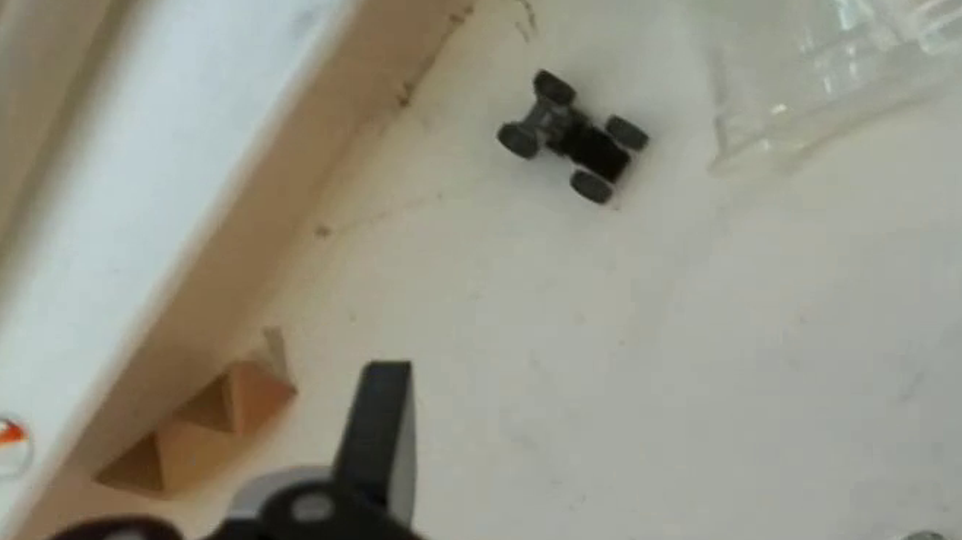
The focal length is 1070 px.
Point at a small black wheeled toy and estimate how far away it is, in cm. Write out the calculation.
Location: (553, 129)
Opposite edges: (530, 111), (623, 170)
Size in the image = √((623 − 530)² + (170 − 111)²) = 110 px
True size ≈ 3.2 cm
Distance from the camera = focal length × true size ÷ size in the image = 1070 × 3.2 ÷ 110 = 31.1 cm
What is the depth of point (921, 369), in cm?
32.3
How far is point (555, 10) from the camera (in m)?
0.319
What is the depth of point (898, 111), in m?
0.312
